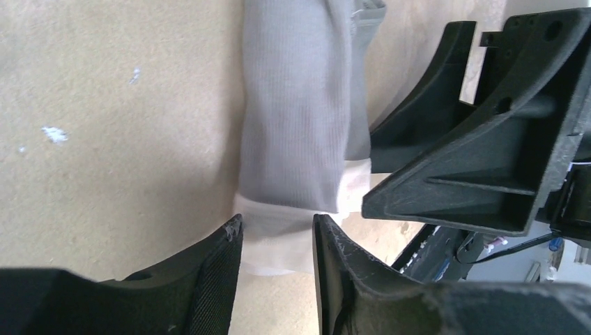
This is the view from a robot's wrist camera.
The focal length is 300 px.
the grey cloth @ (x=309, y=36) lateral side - Right
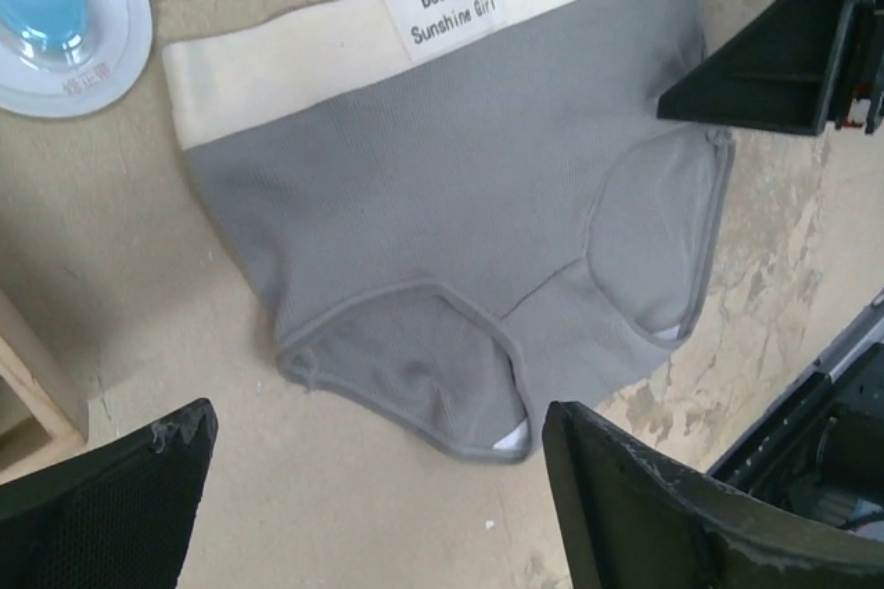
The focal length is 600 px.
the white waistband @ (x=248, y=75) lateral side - Left
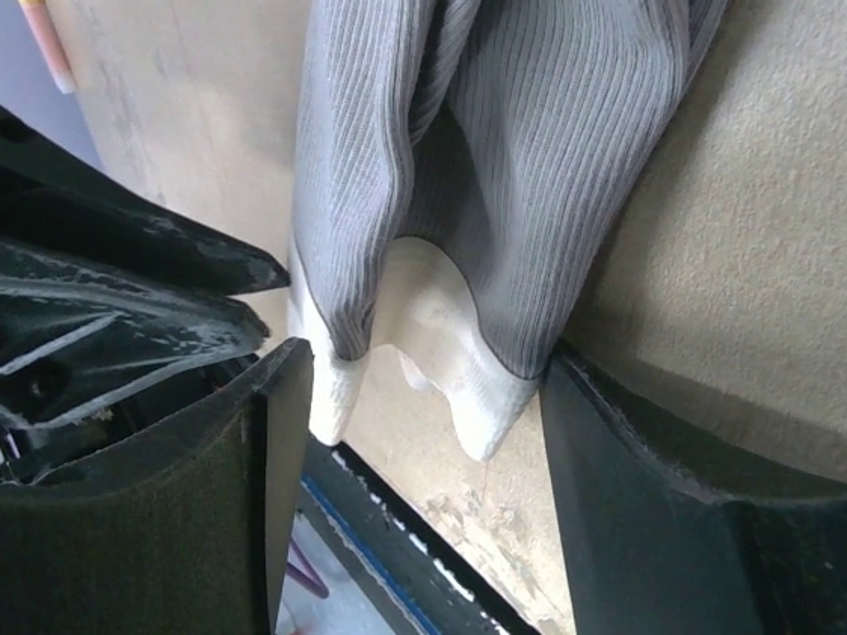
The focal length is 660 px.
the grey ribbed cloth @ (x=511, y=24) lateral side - Right
